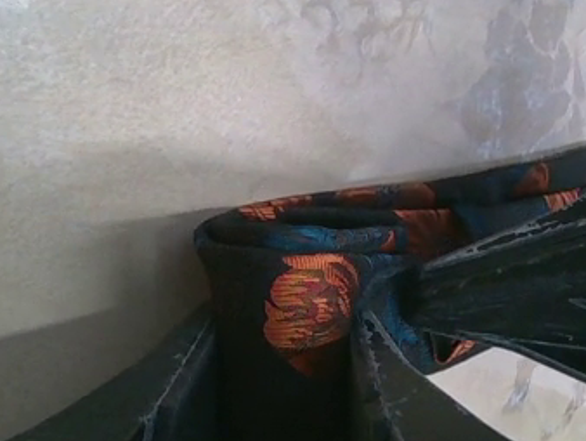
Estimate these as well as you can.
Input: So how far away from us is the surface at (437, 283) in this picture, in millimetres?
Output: about 161 mm
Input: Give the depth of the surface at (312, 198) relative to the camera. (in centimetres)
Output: about 17.0 cm
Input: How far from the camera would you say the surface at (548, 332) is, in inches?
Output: about 6.4 in
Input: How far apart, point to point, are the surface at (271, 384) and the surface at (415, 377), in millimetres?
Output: about 30 mm
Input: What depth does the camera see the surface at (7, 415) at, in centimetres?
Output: about 13.1 cm
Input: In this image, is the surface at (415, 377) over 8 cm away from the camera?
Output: yep
